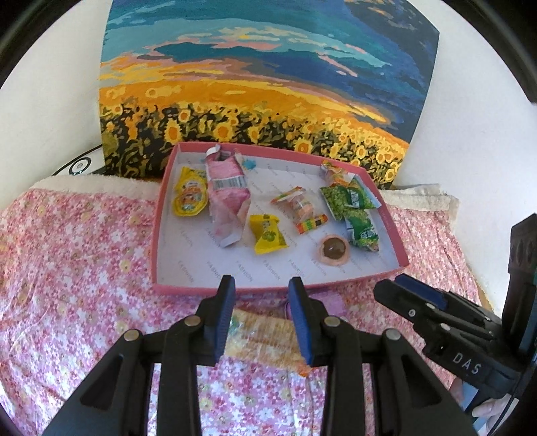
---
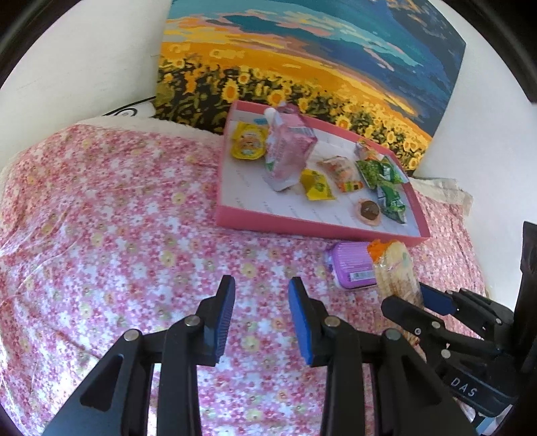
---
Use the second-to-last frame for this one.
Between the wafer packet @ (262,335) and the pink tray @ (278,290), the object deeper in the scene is the pink tray.
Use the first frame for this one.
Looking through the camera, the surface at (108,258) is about 15.5 cm away.
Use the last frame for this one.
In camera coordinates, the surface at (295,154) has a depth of 16.3 cm.
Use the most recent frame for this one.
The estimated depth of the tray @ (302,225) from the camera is 16.7 cm.
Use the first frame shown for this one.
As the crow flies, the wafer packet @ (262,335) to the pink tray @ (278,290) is 3.9 cm.
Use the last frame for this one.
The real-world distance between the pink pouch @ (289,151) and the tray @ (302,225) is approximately 6.2 cm.
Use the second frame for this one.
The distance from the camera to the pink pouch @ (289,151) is 16.1 cm.
